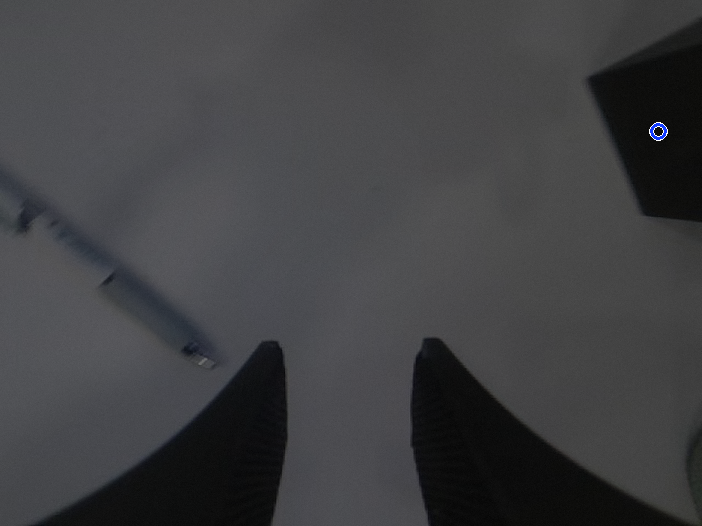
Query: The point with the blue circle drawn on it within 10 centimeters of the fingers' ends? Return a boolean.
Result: false
